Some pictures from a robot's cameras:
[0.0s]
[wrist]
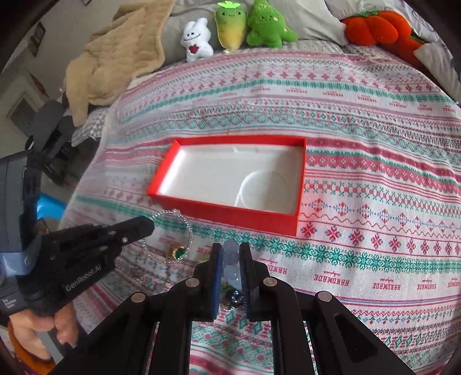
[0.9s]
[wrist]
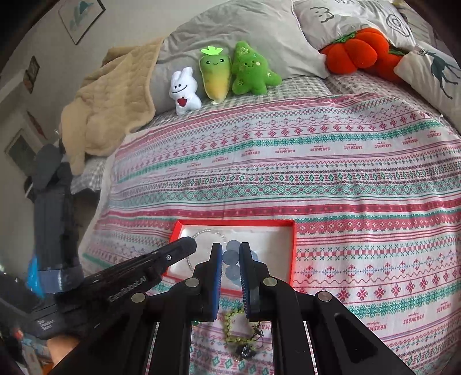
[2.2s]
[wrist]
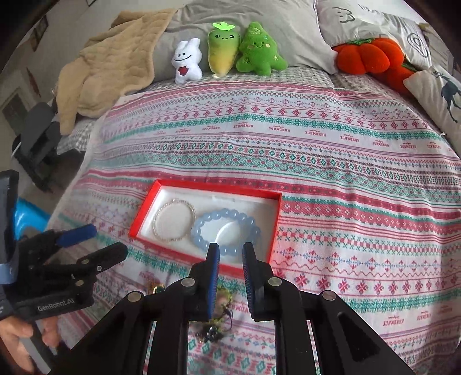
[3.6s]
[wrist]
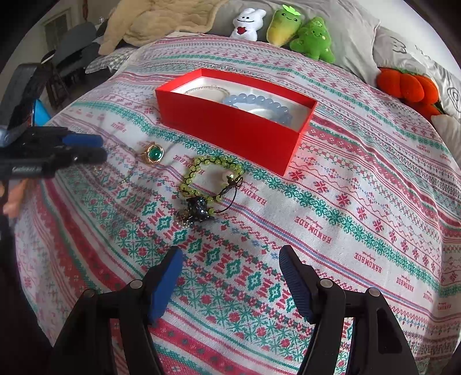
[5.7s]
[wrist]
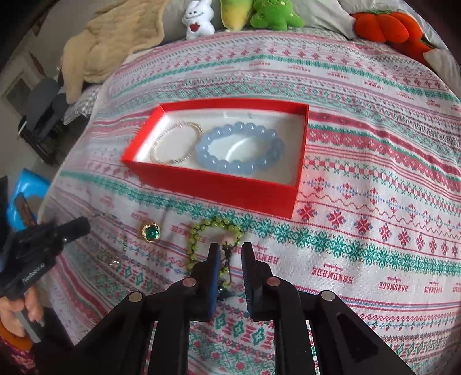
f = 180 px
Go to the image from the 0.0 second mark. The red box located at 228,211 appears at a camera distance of 16.6 cm.
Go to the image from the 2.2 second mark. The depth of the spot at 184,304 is 6.4 cm.
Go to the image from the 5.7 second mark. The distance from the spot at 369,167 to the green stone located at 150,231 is 23.6 cm.
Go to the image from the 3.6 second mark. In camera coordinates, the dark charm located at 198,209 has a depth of 13.8 cm.
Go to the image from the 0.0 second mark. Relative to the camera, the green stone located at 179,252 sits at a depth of 21.4 cm.
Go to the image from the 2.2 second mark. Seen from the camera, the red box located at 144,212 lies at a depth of 22.4 cm.
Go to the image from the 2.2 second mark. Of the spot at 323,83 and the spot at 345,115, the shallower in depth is the spot at 345,115.
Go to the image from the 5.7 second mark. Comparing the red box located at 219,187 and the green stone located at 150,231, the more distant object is the green stone.
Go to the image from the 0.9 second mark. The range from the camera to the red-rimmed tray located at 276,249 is 20.3 cm.
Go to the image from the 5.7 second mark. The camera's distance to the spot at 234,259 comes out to 14.8 cm.
